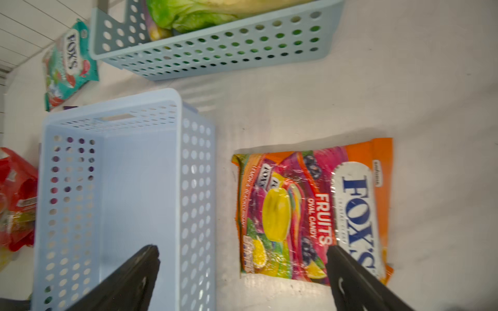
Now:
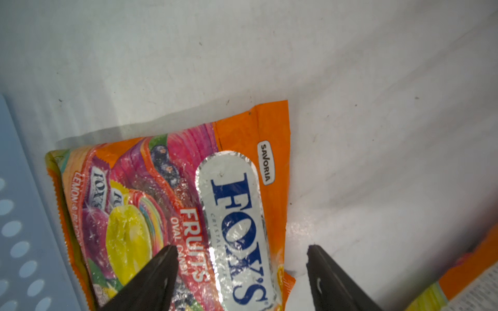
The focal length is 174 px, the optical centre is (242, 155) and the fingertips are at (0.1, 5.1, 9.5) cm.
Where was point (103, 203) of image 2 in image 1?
[265, 185]
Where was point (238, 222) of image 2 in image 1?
[357, 205]
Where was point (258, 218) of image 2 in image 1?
[372, 205]
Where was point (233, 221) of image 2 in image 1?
[355, 204]
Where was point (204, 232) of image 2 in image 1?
[332, 209]
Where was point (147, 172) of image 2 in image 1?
[299, 169]
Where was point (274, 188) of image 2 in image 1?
[381, 190]
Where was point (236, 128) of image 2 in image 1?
[360, 150]
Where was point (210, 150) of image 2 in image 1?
[342, 160]
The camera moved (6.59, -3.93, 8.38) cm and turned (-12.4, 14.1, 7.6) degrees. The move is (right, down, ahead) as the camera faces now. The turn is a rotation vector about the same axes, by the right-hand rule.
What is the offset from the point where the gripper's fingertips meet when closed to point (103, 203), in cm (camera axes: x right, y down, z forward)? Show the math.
In image 1: (265, 185)
Lens distortion: small
Without the rotation = (265, 185) rotated by (12.4, -14.1, -7.6) degrees = (223, 147)
Shift in x = 223 - 103 = 120 px
Pixels from centre = 223 - 242 = -19 px
Depth = (focal length * move right - pixels from centre * move ahead) / shift = (174 * 6.59 - (-19) * 8.38) / 120 = (1146.66 - (-159.22)) / 120 = 1305.88 / 120 = 10.9 cm
Right of the camera: about -8.7 cm
Down from the camera: about 2.8 cm
From the fingertips = (right, down, depth) - fingertips = (-8.7, 2.8, 10.9) - (0.1, 5.1, 9.5) = (-8.8, -2.3, 1.4) cm
Between the fingers? no
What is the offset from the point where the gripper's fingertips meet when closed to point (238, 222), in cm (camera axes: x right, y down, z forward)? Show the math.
In image 1: (357, 205)
Lens distortion: small
Without the rotation = (357, 205) rotated by (12.4, -14.1, -7.6) degrees = (303, 152)
Shift in y = 152 - 222 = -70 px
Pixels from centre = 152 - 155 = -3 px
Depth = (focal length * move down - pixels from centre * move ahead) / shift = (174 * (-3.93) - (-3) * 8.38) / (-70) = (-683.82 - (-25.14)) / (-70) = -658.68 / (-70) = 9.4 cm
Right of the camera: about -0.2 cm
Down from the camera: about 3.4 cm
From the fingertips = (right, down, depth) - fingertips = (-0.2, 3.4, 9.4) - (0.1, 5.1, 9.5) = (-0.3, -1.7, -0.1) cm
Between the fingers? maybe
